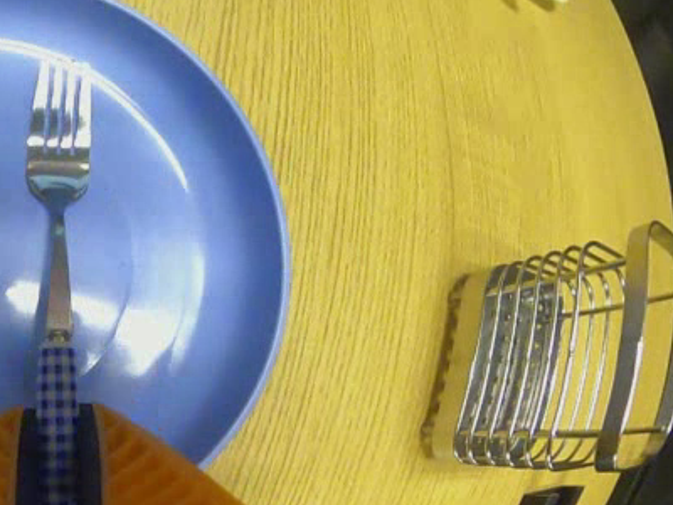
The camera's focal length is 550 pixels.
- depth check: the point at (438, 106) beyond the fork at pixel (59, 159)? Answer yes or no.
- yes
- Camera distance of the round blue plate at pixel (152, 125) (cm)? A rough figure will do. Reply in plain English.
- Estimated at 18 cm.
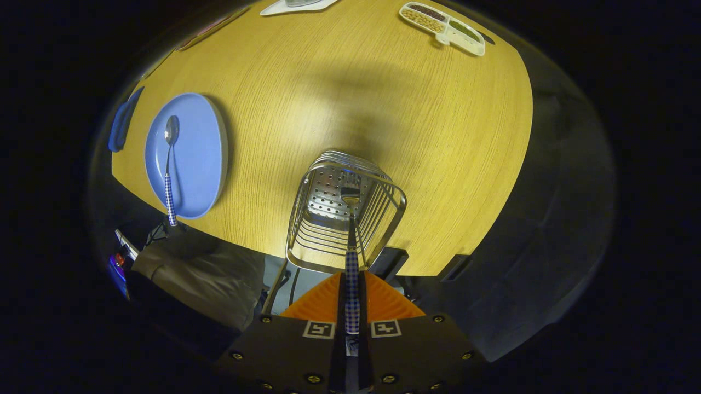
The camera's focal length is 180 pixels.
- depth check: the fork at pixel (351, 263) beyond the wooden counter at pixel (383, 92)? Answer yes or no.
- no
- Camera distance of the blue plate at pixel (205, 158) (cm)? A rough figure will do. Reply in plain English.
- Estimated at 18 cm.
